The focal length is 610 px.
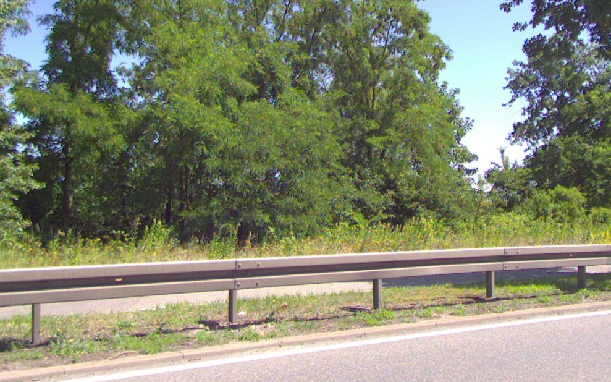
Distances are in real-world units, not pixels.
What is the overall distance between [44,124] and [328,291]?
11560mm

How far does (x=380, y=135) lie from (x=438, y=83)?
346 inches

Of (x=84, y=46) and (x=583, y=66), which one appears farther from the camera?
(x=583, y=66)

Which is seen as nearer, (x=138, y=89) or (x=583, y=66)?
(x=138, y=89)

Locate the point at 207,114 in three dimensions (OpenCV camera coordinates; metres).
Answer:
(-2.79, -2.09, 17.15)

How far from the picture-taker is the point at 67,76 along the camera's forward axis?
59.1ft

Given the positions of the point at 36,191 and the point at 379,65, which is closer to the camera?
the point at 36,191

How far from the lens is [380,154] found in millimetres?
26214

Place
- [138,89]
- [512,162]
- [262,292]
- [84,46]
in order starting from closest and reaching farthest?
[262,292] → [84,46] → [138,89] → [512,162]

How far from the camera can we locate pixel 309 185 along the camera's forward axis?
19.7m

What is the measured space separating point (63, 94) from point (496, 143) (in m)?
35.3

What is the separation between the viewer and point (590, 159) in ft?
92.7

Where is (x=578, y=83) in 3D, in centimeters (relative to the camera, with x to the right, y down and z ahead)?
(1394, -530, 3164)

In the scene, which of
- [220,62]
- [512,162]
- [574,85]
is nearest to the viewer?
[220,62]

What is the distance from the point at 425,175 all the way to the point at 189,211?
11114 mm

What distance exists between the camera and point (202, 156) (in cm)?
1616

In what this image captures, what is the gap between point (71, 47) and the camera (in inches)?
756

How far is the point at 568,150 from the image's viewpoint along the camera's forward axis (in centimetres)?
2859

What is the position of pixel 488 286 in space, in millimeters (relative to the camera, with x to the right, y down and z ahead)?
(2569, 1289, 8661)

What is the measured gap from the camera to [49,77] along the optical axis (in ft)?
59.2

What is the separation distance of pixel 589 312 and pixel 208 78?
40.3 ft

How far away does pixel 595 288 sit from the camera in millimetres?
9208

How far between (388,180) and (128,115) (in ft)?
34.1
